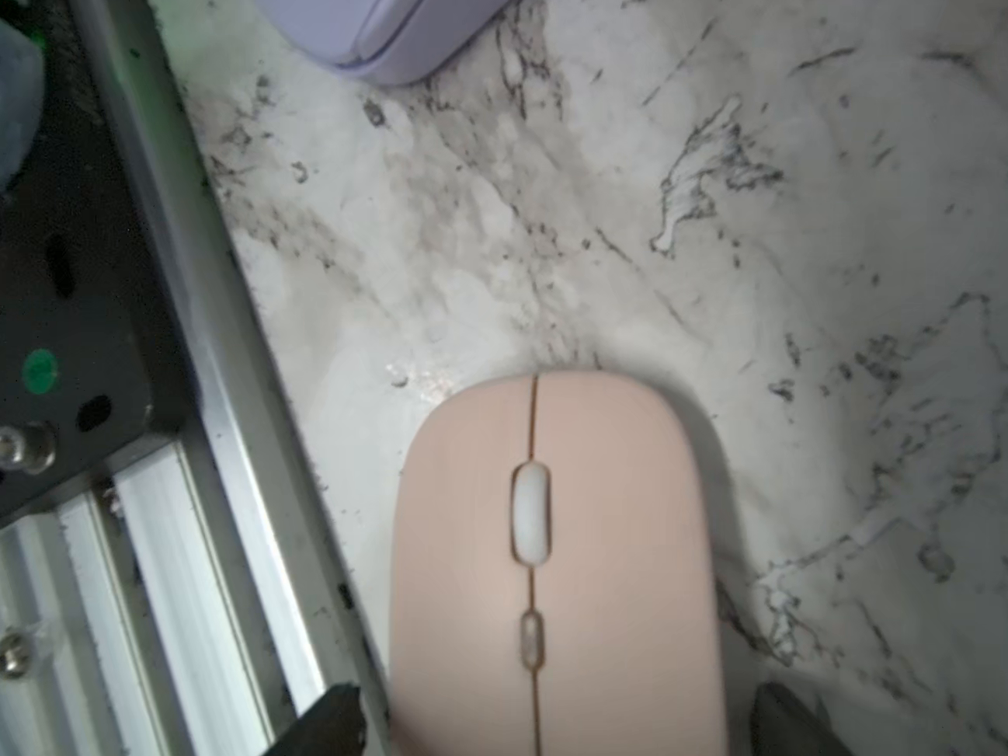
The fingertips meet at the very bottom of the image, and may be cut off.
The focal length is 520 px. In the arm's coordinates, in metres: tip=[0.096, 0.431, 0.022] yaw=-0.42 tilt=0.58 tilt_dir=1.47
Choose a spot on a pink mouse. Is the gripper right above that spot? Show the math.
Pink mouse: at (558, 587)
Spot straight below the gripper: (567, 731)
Error right in the picture ≈ 0.001 m
Error up in the picture ≈ 0.025 m
Picture right, in the arm's axes = (cos(yaw), sin(yaw)) = (cos(-0.42), sin(-0.42)) = (0.913, -0.408)
Picture up, in the arm's axes = (-sin(yaw), cos(yaw)) = (0.408, 0.913)
Move = error right × picture right + error up × picture up = 0.001 × (0.913, -0.408) + 0.025 × (0.408, 0.913) = (0.011, 0.022) m
Goal = tip + move = (0.096, 0.431) + (0.011, 0.022) = (0.107, 0.453) m
Length of the move = √(0.011² + 0.022²) = 0.025 m
Lined up (within 0.02 m)? 0.025 ≥ 0.02, so no
